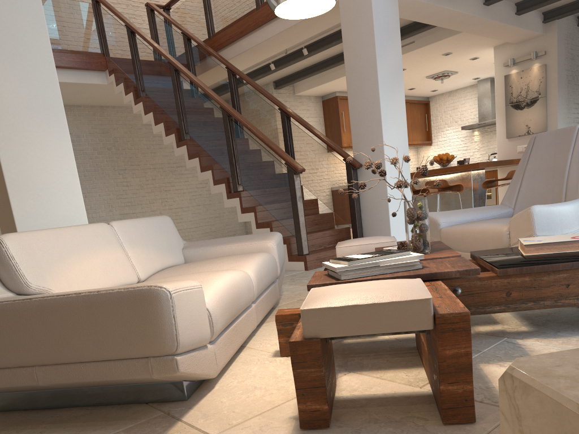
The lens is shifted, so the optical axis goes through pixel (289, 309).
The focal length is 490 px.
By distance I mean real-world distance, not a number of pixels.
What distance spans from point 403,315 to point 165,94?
6.20 m

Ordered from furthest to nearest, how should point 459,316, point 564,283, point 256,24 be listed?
point 256,24, point 564,283, point 459,316

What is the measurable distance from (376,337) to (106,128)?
8.36m

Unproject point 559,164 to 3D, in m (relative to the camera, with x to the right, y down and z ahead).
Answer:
(1.88, -1.00, 3.43)

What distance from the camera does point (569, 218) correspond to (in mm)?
2989

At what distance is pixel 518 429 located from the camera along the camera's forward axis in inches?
22.5

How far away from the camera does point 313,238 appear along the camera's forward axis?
558cm

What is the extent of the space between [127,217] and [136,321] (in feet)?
27.7

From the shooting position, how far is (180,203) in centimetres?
1021

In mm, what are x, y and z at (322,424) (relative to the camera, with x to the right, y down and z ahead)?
(107, 375, 1601)

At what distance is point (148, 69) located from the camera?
677cm

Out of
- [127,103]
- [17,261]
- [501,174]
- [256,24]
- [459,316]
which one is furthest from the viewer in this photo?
[501,174]

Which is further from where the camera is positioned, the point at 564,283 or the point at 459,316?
the point at 564,283

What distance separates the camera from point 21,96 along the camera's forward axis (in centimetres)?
305

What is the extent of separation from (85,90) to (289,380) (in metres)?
7.63

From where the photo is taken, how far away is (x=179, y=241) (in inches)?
143

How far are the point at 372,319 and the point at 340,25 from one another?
673 centimetres

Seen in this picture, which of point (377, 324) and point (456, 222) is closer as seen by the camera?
point (377, 324)

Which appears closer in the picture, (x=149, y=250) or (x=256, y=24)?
(x=149, y=250)

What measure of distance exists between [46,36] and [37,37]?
0.19 ft

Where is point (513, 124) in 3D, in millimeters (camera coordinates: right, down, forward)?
(3751, -3084, 8247)

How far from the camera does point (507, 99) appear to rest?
8226 mm

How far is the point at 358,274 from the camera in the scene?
2.08 metres
